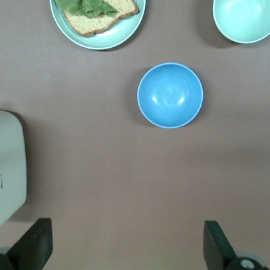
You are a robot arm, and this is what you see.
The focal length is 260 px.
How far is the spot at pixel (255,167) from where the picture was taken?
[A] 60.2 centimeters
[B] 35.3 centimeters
[A] 60.2 centimeters
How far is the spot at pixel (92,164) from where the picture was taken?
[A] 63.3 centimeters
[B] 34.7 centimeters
[A] 63.3 centimeters
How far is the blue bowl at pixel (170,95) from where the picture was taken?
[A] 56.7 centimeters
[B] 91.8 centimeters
[A] 56.7 centimeters
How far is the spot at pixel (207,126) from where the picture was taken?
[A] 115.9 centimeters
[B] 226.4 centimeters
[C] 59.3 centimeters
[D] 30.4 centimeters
[C] 59.3 centimeters
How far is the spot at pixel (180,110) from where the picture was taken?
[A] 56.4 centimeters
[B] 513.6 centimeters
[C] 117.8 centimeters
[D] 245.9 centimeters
[A] 56.4 centimeters
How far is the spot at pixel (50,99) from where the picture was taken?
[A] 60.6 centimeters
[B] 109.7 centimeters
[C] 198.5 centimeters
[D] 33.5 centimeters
[A] 60.6 centimeters
